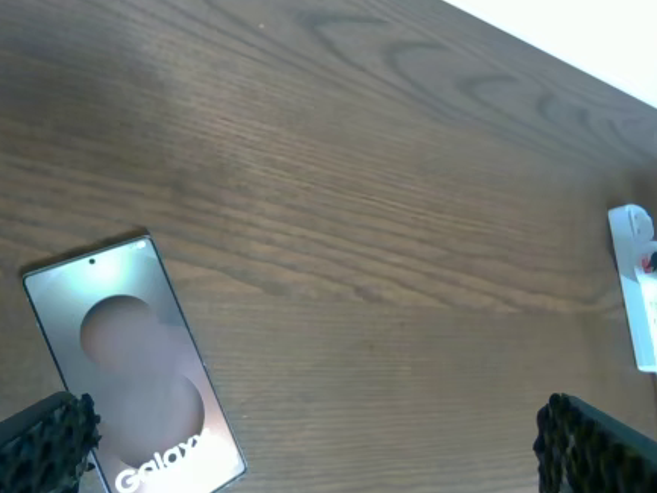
Prompt: Give a pixel on a phone, and its distance along the optical axis in cm.
Response: (132, 360), 29cm

